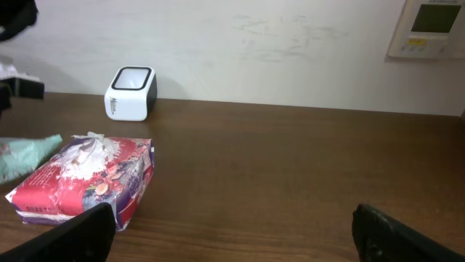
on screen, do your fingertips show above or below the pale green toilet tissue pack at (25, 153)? below
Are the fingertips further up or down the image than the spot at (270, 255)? up
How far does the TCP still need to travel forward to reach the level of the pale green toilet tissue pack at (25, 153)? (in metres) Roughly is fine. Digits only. 0.21
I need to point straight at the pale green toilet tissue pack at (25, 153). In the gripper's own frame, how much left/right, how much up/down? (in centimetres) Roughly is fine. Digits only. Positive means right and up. [-29, -9]
